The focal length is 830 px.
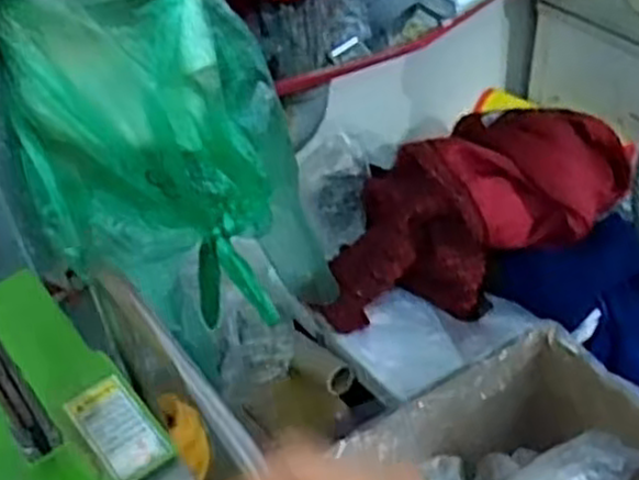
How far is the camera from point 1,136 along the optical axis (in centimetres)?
75.8

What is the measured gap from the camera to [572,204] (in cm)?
110.7

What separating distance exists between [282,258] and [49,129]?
353 millimetres

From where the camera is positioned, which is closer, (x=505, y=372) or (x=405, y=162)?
(x=505, y=372)

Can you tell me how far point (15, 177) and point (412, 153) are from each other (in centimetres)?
54.3

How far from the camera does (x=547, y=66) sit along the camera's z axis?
4.358 feet

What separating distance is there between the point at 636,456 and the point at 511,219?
1.113ft

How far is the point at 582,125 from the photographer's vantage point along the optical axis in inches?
45.43

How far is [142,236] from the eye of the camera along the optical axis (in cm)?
83.8

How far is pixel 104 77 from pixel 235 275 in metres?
0.246

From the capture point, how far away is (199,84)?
800 millimetres

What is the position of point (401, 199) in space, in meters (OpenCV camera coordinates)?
(0.109, -0.054, 1.107)

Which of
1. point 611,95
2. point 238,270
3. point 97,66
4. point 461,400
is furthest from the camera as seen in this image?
point 611,95

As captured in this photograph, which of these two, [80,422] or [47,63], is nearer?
[80,422]

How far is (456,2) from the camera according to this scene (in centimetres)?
104.1

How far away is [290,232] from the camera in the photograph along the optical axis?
38.92 inches

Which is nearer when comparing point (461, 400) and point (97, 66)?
point (97, 66)

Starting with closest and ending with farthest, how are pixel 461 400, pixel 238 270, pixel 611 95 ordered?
pixel 238 270 < pixel 461 400 < pixel 611 95

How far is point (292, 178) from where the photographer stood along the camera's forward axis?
3.099 feet

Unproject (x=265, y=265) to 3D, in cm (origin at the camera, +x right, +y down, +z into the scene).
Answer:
(-6.8, 3.2, 103.6)

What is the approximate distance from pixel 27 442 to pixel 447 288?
812 millimetres

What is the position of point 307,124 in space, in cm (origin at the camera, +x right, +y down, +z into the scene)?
(-1.4, -14.3, 103.7)

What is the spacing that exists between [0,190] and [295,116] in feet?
1.238
